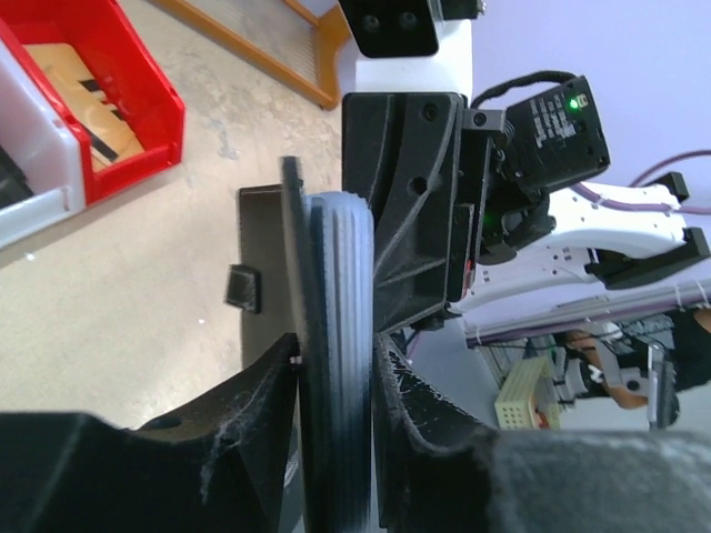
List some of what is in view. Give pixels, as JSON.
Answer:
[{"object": "black cover", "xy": [267, 257]}]

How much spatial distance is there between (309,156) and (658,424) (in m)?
0.707

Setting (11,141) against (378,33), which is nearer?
(378,33)

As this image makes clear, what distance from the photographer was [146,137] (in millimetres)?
444

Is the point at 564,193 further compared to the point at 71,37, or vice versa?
the point at 71,37

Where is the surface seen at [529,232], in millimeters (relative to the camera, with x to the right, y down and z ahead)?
(127, -29, 326)

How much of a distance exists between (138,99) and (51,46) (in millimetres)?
83

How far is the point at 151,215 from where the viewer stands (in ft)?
1.468

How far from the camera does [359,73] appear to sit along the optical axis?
21.6cm

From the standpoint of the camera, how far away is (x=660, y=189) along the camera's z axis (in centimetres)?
41.4

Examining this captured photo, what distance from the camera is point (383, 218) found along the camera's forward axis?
0.185 metres

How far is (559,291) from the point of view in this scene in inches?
34.92

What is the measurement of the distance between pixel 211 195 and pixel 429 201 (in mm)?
381

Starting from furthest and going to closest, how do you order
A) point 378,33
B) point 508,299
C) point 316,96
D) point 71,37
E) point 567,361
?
point 567,361 → point 508,299 → point 316,96 → point 71,37 → point 378,33

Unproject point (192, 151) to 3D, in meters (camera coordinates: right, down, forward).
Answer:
(-0.201, -0.142, 0.513)

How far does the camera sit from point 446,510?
0.137 feet

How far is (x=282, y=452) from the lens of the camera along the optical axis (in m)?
0.101

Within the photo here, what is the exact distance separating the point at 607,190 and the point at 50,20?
1.765 feet
